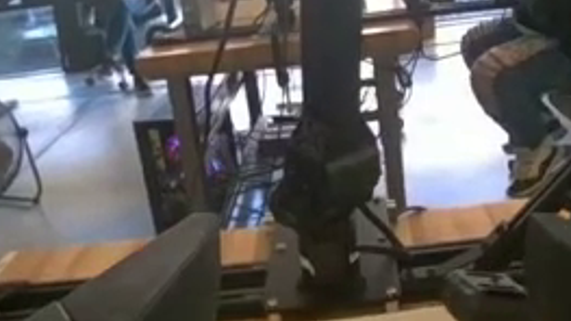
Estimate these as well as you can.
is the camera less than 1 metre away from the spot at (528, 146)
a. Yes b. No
b

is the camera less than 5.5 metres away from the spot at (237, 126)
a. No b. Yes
b

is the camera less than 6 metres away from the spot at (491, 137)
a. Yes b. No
a

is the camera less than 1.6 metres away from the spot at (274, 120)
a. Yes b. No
b

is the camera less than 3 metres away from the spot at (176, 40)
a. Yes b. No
a

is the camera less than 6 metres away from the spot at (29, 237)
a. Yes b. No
a

